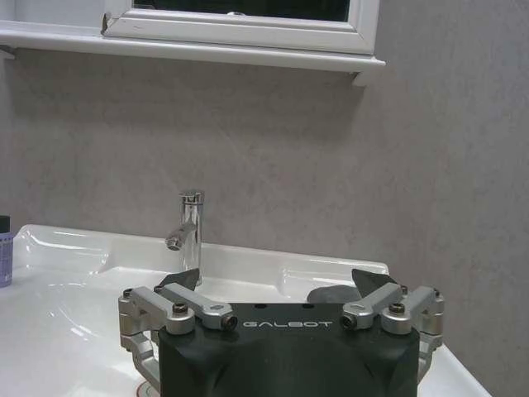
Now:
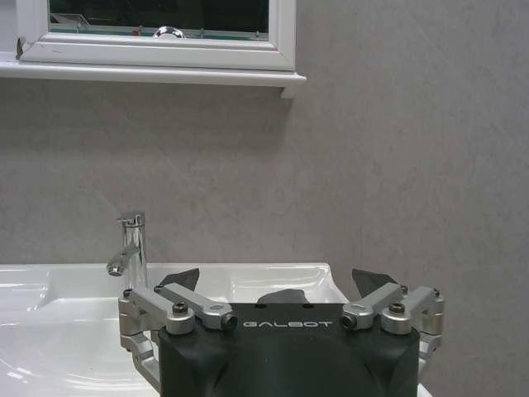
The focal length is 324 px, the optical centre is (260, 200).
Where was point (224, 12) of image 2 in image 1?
out of view
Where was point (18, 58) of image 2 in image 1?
[103, 33]
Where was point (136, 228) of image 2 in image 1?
[195, 206]
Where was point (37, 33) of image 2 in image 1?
[122, 9]
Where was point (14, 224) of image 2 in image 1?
[84, 192]
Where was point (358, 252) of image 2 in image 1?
[420, 256]
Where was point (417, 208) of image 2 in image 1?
[493, 215]
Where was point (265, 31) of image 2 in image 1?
[344, 12]
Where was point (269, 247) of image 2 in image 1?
[325, 240]
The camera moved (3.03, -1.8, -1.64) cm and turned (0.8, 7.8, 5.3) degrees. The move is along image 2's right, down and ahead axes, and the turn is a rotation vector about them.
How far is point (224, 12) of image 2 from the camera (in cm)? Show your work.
In image 1: out of view, so can't triangulate
Depth by eye ≈ 61.6 cm
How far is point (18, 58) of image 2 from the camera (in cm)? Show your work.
In image 1: (103, 33)
Lens distortion: small
Corrected for the turn = (103, 33) rotated by (-0.8, -7.8, -5.3) degrees = (29, 43)
Parallax in y = 43 − 58 = -15 px
Pixels from centre = 43 − 200 = -157 px
Depth = (focal length × move down − pixels from centre × move ahead) ÷ parallax = (324 × (-1.8) − (-157) × (-1.64)) ÷ (-15) = (-583.2 − 257.48) ÷ (-15) = -840.68 ÷ (-15) = 56.0 cm
